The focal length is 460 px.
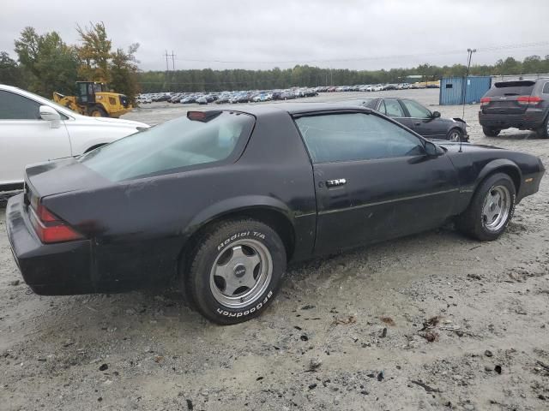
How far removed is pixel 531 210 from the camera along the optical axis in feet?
18.2

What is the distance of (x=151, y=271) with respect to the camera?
9.05 feet

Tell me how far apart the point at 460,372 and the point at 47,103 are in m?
5.90

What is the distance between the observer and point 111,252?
262cm

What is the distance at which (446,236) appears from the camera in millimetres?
4637

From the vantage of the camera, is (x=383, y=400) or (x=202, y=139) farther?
(x=202, y=139)

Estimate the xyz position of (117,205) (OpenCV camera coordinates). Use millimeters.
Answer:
(-905, 2, 2633)

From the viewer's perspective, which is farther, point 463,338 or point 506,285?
point 506,285

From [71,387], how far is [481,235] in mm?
3697

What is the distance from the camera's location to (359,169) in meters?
3.51

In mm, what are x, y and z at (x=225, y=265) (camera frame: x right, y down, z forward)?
(-320, 387, 2971)

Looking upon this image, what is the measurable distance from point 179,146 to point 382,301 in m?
1.83

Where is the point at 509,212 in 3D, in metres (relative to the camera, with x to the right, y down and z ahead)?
(2.35, 0.07, 4.59)

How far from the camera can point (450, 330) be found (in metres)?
2.92

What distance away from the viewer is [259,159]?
310 cm

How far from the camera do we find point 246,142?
314 centimetres

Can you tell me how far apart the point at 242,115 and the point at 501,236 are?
2.99 metres

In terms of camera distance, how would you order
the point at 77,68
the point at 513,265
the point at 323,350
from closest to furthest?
the point at 323,350, the point at 513,265, the point at 77,68

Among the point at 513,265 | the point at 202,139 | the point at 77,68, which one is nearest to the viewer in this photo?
the point at 202,139

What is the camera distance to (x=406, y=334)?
9.49 ft

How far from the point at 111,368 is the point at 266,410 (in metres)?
0.96

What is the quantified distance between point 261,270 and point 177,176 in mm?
858
